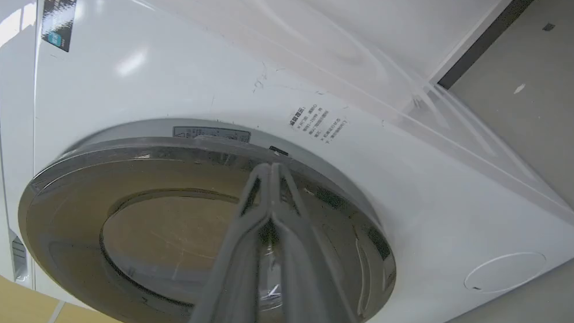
The camera is separated from the surface at <359, 289> by 14.2 in.
Of the surface at <39, 25> and the surface at <393, 182>, the camera is farther from the surface at <393, 182>.
Measured from the camera, the surface at <571, 84> is 20.6 in away.
Relative to the camera, the surface at <17, 242> sits at a depth of 15.8 in.
